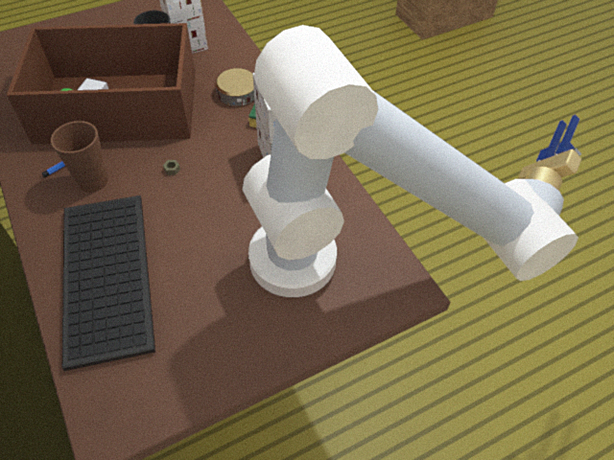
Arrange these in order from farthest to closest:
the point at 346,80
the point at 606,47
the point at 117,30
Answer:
1. the point at 606,47
2. the point at 117,30
3. the point at 346,80

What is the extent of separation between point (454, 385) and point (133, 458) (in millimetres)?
1090

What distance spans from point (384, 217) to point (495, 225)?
229mm

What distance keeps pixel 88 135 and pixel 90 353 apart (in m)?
0.39

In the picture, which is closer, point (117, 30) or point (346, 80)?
point (346, 80)

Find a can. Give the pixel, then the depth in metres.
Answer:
(235, 87), 1.162 metres

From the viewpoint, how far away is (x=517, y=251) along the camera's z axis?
85.1cm

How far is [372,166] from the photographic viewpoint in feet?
2.43

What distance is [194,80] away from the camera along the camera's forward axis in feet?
4.00

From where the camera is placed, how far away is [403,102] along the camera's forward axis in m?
2.36

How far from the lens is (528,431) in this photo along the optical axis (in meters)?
1.57

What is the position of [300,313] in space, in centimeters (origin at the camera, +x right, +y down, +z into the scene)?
(-1.0, 13.0, 89.9)

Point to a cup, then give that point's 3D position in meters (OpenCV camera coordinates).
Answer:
(82, 160), at (-0.372, -0.115, 0.966)

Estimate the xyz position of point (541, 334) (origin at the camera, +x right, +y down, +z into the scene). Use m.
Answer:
(0.702, 0.314, 1.743)

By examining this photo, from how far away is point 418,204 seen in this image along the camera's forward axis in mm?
2039

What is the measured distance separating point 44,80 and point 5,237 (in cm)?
73.4

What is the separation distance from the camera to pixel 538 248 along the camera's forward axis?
2.723 feet

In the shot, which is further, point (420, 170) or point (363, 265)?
point (363, 265)

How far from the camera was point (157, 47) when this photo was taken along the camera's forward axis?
117.9 cm
